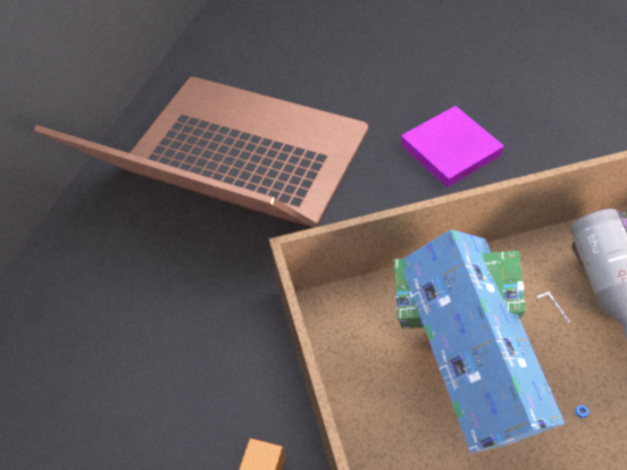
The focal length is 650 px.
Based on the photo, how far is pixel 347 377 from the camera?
0.809 metres

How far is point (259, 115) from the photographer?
3.567 ft

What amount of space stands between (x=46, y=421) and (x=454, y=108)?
75.4 cm

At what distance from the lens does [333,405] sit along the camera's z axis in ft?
2.583

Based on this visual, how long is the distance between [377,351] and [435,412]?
10.6 cm

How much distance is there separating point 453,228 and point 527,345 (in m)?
0.236

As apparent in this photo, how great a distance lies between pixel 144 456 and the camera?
2.508ft

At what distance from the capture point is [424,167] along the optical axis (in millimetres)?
1018

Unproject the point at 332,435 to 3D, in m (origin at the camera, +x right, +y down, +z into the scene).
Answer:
(0.019, 0.201, 0.647)

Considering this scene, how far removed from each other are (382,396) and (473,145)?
43.4cm

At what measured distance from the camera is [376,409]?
782mm

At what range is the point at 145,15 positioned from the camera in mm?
1119

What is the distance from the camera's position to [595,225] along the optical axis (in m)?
0.762

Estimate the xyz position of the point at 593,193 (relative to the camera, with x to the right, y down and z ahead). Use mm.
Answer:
(390, -58, 899)
